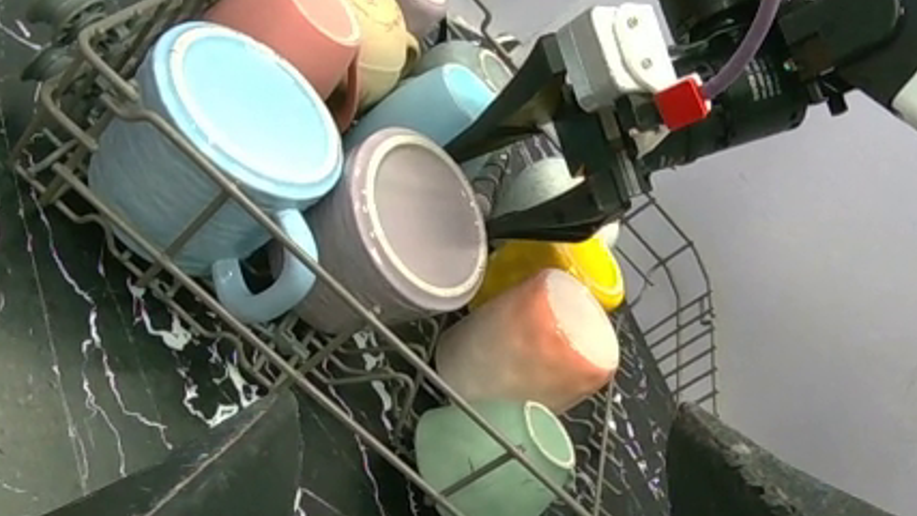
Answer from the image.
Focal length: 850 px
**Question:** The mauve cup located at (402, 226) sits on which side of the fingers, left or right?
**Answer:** left

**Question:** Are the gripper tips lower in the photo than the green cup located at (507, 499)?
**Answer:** no

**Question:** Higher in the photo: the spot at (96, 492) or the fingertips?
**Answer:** the fingertips

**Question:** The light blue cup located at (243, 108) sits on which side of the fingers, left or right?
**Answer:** left

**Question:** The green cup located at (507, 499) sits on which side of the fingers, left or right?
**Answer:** right

